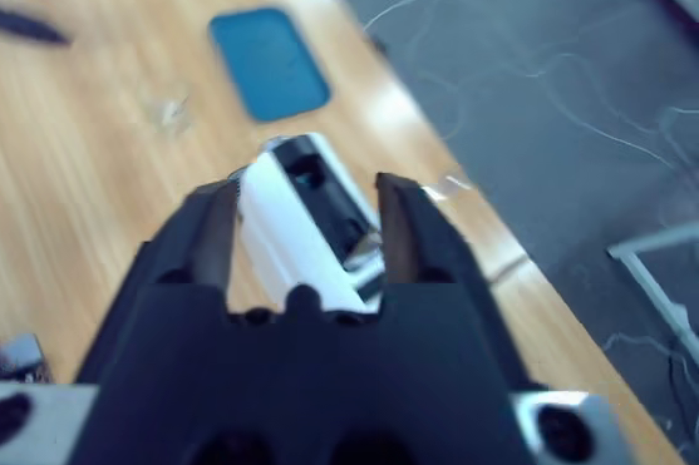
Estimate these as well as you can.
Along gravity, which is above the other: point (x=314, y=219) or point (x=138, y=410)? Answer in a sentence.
It's point (x=138, y=410).
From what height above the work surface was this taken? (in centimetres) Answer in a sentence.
The camera is at 53.9 centimeters.
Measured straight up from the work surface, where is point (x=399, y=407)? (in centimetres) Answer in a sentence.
It's 49.2 centimeters up.
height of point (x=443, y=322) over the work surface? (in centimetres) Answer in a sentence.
Its height is 48.5 centimeters.
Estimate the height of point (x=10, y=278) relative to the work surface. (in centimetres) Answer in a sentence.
It's 0.0 centimeters up.
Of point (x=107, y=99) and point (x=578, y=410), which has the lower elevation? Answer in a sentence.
It's point (x=107, y=99).
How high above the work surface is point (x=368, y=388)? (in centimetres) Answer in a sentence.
Its height is 49.0 centimeters.
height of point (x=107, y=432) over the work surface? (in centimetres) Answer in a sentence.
It's 48.6 centimeters up.
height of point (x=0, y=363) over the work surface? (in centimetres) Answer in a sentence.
Its height is 1.7 centimeters.
